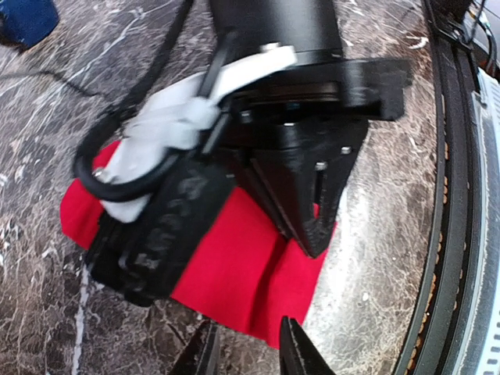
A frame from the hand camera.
To be level with the red fabric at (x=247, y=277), the gripper must still advance 56 millimetres.
